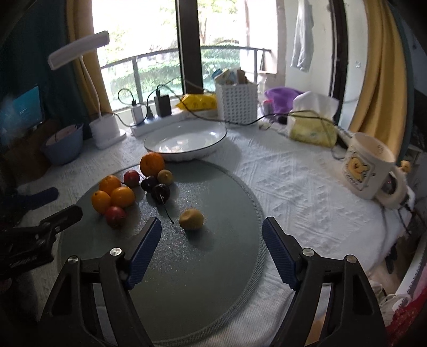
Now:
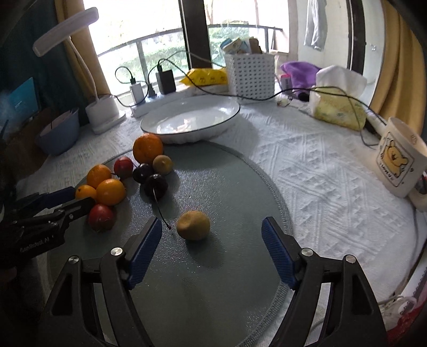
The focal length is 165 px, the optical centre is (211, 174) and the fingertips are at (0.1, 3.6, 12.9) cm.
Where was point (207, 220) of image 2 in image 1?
[202, 216]
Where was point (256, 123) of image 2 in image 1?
[239, 145]
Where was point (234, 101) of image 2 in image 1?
[222, 126]
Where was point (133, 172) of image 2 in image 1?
[141, 182]
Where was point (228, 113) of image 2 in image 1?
[217, 137]
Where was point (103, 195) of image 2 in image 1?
[117, 199]
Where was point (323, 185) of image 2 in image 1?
[292, 192]
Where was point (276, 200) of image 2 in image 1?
[253, 203]
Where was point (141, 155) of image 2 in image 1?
[147, 169]
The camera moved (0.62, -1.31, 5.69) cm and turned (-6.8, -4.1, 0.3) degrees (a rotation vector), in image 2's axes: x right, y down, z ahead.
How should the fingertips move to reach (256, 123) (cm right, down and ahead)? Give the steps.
Same point in image 1: (239, 145)
Lens distortion: small
Corrected for the turn = (239, 145) rotated by (6.8, 4.1, -0.3) degrees = (252, 123)
Parallax in x = 252 - 256 = -4 px, too small to triangulate
Depth ≈ 26.9 cm
Right of the camera ≈ 7.8 cm
Down from the camera ≈ -8.7 cm
From the fingertips = (right, down, depth) - fingertips = (7.8, -8.7, 26.9) - (0.1, 3.6, 12.9) = (7.7, -12.3, 14.0) cm
Between the fingers? no
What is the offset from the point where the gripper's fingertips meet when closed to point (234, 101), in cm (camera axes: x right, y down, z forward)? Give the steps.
Same point in image 1: (222, 126)
Lens distortion: small
Corrected for the turn = (222, 126) rotated by (6.8, 4.1, -0.3) degrees = (234, 103)
Parallax in y = 103 - 101 = 2 px, too small to triangulate
Depth ≈ 28.2 cm
Right of the camera ≈ 4.4 cm
Down from the camera ≈ -13.6 cm
From the fingertips = (right, down, depth) - fingertips = (4.4, -13.6, 28.2) - (0.1, 3.6, 12.9) = (4.3, -17.2, 15.3) cm
Between the fingers? no
